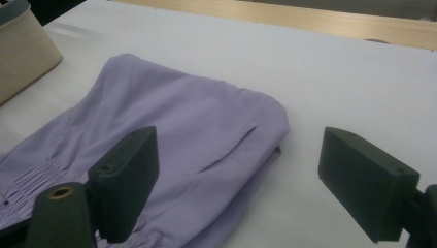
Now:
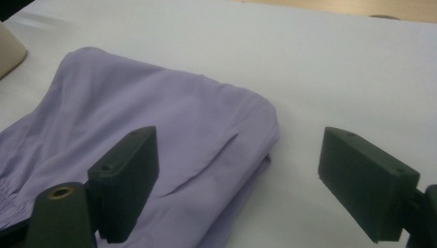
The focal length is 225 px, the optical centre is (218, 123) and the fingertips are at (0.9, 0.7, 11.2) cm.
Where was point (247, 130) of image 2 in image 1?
[264, 124]
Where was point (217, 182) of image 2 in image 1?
[239, 164]
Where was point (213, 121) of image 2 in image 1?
[233, 118]
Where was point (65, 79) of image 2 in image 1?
[107, 79]
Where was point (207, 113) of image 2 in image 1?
[228, 111]
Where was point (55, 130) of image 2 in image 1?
[96, 121]
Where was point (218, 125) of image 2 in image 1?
[238, 120]
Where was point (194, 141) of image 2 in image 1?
[216, 133]
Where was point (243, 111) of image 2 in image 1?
[260, 109]
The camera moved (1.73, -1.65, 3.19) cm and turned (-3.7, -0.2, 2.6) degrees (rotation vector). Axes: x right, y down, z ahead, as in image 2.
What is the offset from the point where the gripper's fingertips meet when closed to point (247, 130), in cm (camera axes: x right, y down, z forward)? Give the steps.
Same point in image 1: (264, 124)
Lens distortion: small
Corrected for the turn = (264, 124) rotated by (3.7, 0.2, -2.6) degrees = (265, 107)
Shift in y = 107 − 130 = -23 px
Pixels from centre = 107 − 123 = -16 px
Depth = (focal length × move down − pixels from centre × move ahead) / shift = (225 × (-1.65) − (-16) × 3.19) / (-23) = (-371.25 − (-51.04)) / (-23) = -320.21 / (-23) = 13.9 cm
Right of the camera = (x − centre x) × depth / focal length = (247 − 218) × 13.9 / 225 = 1.8 cm
Down from the camera = (y − centre y) × depth / focal length = (130 − 123) × 13.9 / 225 = 0.4 cm
From the fingertips = (right, down, depth) − fingertips = (1.8, 0.4, 13.9) − (0.9, 0.7, 11.2) = (0.9, -0.3, 2.7) cm
Between the fingers? no
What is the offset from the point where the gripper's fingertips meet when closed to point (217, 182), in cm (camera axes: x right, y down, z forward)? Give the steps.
Same point in image 1: (239, 164)
Lens distortion: small
Corrected for the turn = (239, 164) rotated by (3.7, 0.2, -2.6) degrees = (241, 148)
Shift in y = 148 − 182 = -34 px
Pixels from centre = 148 − 123 = 25 px
Depth = (focal length × move down − pixels from centre × move ahead) / shift = (225 × (-1.65) − 25 × 3.19) / (-34) = (-371.25 − 79.75) / (-34) = -451 / (-34) = 13.3 cm
Right of the camera = (x − centre x) × depth / focal length = (217 − 218) × 13.3 / 225 = -0.1 cm
Down from the camera = (y − centre y) × depth / focal length = (182 − 123) × 13.3 / 225 = 3.5 cm
From the fingertips = (right, down, depth) − fingertips = (-0.1, 3.5, 13.3) − (0.9, 0.7, 11.2) = (-1.0, 2.8, 2.1) cm
Between the fingers? no
